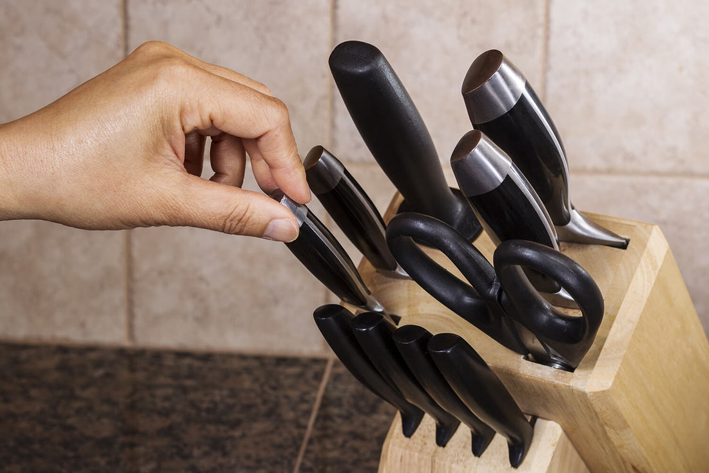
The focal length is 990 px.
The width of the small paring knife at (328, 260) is 0.018 m.
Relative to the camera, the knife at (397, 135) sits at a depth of 0.433 m.
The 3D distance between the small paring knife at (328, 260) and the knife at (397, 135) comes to 0.063 m.
